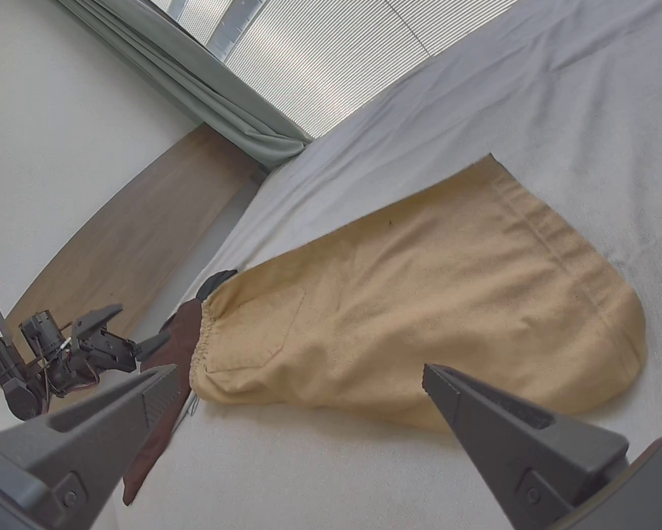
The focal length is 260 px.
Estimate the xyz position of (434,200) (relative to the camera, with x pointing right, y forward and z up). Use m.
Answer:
(0.115, 0.278, 0.069)

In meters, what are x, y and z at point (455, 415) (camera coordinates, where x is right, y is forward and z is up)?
(0.042, 0.078, -0.050)

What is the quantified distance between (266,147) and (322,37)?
56.7 cm

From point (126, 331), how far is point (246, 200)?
2.643 feet

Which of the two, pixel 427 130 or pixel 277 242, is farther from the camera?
pixel 277 242

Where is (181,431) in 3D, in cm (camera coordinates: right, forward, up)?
(-22.9, 34.5, -27.4)

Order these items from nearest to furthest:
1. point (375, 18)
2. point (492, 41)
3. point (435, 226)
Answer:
point (435, 226) < point (492, 41) < point (375, 18)

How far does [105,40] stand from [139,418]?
188.3 centimetres

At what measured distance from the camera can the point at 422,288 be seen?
0.700 feet

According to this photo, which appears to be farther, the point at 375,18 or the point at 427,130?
the point at 375,18

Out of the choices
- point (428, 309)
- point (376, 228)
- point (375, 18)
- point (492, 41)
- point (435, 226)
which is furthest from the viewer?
point (375, 18)

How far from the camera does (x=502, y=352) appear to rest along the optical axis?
0.129m

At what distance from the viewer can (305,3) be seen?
2.479 feet

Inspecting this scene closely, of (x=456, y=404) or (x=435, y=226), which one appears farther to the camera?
(x=435, y=226)

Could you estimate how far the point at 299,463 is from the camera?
0.196m

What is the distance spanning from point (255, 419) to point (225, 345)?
0.375 ft

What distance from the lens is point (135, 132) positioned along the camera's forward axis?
3.041ft

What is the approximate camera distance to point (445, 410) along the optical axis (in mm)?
84

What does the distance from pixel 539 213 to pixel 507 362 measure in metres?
0.125

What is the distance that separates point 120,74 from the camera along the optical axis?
880 mm

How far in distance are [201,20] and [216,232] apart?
1065mm

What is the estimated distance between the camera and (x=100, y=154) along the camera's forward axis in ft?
2.628

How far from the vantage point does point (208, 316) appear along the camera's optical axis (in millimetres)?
412
